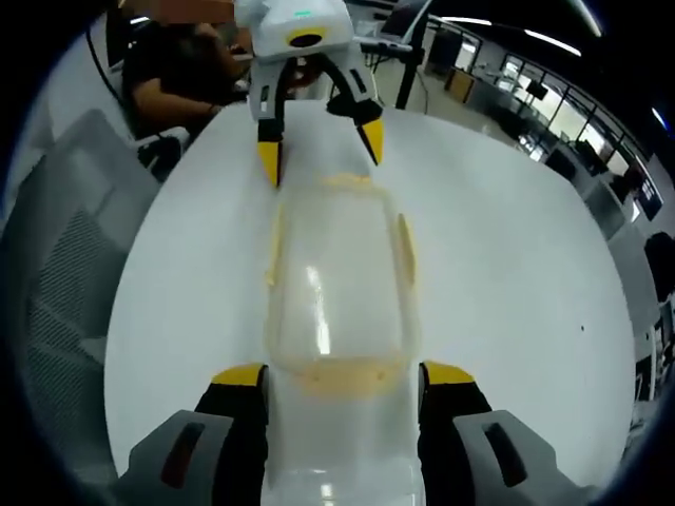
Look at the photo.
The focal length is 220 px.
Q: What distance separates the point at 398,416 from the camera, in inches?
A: approx. 5.0 inches
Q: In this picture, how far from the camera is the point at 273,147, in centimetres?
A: approx. 19.0 centimetres
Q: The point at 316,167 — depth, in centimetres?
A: approx. 24.9 centimetres
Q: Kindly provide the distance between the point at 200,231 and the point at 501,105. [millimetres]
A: approx. 5023 millimetres
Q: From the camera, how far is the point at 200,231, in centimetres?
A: approx. 18.6 centimetres
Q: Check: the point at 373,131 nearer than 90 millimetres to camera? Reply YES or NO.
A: NO
